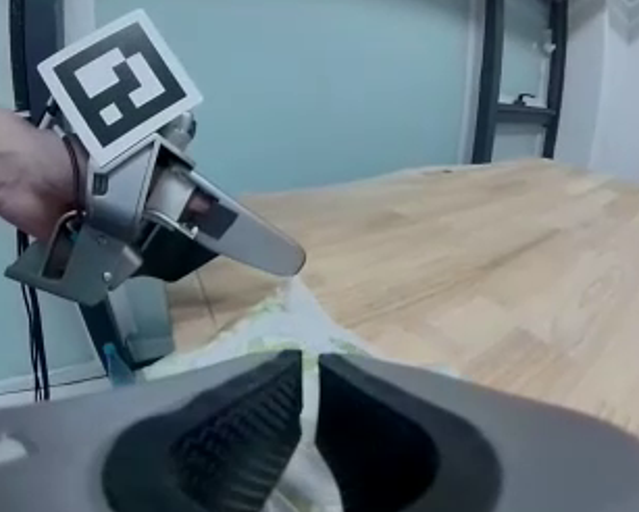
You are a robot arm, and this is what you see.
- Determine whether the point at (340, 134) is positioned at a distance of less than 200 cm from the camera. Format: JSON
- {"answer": true}
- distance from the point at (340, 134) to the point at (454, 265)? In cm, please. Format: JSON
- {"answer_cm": 85.3}
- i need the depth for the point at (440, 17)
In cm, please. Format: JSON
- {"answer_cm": 108.1}
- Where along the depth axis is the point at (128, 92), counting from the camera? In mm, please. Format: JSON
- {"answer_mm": 128}
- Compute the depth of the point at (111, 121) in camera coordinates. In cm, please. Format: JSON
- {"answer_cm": 12.7}
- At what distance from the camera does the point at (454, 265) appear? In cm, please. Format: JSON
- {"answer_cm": 37.9}
